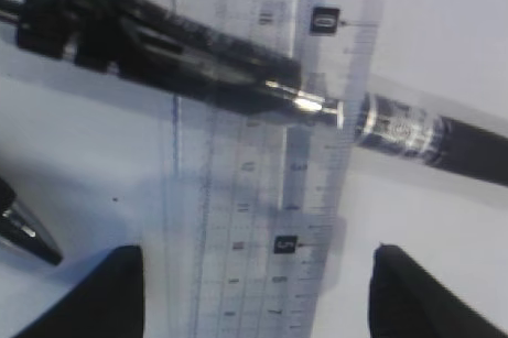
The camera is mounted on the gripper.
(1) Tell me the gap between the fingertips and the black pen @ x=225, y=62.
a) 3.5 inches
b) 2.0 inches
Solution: b
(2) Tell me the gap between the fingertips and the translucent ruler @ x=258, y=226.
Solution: 0.5 inches
